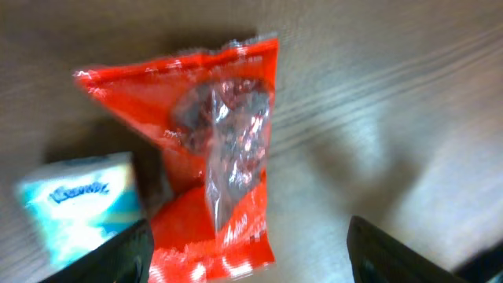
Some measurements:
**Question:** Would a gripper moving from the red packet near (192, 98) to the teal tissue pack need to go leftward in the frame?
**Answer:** yes

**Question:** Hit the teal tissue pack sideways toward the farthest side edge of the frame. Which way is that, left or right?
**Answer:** right

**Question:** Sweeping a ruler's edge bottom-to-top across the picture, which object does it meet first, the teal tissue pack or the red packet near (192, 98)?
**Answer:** the teal tissue pack

